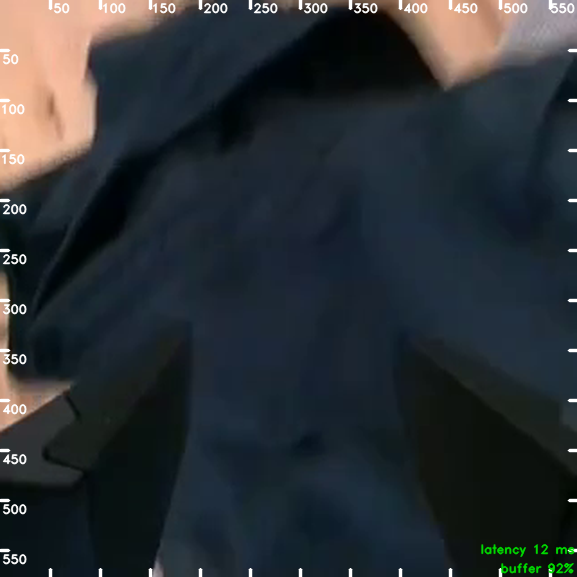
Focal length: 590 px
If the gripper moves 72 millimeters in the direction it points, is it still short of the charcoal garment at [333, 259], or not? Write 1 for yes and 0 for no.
1
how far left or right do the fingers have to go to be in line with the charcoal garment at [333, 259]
21 millimeters right.
